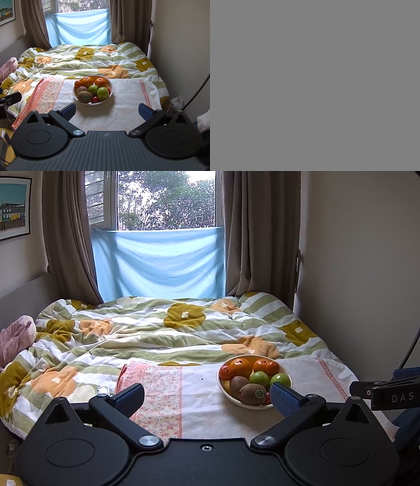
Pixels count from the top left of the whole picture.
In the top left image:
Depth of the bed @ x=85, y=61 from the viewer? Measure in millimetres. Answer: 1052
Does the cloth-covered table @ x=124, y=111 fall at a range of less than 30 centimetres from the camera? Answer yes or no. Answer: no
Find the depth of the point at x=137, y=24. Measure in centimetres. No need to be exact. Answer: 122
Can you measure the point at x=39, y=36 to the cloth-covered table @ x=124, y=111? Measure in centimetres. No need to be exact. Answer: 176
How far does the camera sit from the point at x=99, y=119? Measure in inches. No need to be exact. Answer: 15
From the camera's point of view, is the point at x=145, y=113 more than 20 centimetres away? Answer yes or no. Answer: no
